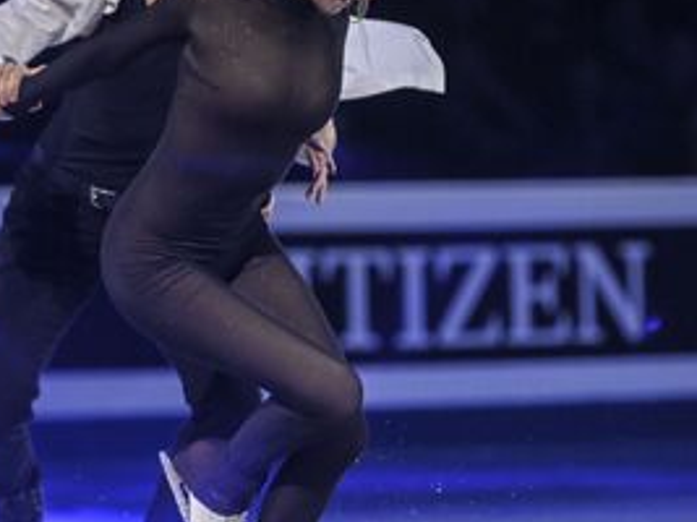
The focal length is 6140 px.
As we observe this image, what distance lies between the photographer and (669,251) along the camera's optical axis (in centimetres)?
2311

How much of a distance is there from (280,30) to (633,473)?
9.70 meters

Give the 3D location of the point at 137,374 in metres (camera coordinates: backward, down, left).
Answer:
(-22.00, 0.41, 0.76)

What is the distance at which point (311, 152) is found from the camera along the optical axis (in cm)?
1205

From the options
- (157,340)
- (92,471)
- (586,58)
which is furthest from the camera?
(586,58)

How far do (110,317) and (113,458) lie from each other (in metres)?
0.53

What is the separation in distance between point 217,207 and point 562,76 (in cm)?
1370

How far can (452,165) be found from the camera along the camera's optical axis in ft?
77.4

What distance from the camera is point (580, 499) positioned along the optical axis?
1888 cm

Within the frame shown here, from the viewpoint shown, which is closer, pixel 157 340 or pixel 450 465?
pixel 157 340

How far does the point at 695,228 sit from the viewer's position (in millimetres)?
23237

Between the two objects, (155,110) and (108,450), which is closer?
(155,110)

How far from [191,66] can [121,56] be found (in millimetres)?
148

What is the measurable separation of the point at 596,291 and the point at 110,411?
6.75 feet

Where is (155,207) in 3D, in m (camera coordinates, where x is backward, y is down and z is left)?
(-11.10, -0.10, 0.35)

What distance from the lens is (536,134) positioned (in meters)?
24.4

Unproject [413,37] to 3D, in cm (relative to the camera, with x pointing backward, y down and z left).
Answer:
(-1233, -45, -13)

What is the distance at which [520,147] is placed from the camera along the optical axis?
24.0 m

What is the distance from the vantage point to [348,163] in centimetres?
2364

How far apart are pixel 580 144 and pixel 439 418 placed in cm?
188

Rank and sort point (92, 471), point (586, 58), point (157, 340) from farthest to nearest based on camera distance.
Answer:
point (586, 58) > point (92, 471) > point (157, 340)

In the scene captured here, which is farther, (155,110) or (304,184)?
(304,184)

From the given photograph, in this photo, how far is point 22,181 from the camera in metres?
12.3
